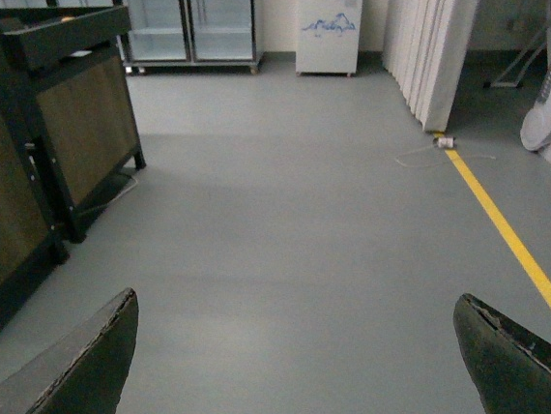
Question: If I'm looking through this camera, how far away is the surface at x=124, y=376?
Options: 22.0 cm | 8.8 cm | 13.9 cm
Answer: 8.8 cm

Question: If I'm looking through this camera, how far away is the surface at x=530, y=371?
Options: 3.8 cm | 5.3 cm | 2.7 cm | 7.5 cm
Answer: 7.5 cm

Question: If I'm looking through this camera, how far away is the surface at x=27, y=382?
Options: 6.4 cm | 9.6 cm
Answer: 6.4 cm

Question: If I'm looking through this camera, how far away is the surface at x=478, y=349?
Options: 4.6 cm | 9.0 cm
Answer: 9.0 cm

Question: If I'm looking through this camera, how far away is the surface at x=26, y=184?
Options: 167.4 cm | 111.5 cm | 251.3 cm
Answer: 111.5 cm

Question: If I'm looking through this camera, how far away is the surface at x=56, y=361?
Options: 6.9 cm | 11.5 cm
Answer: 6.9 cm

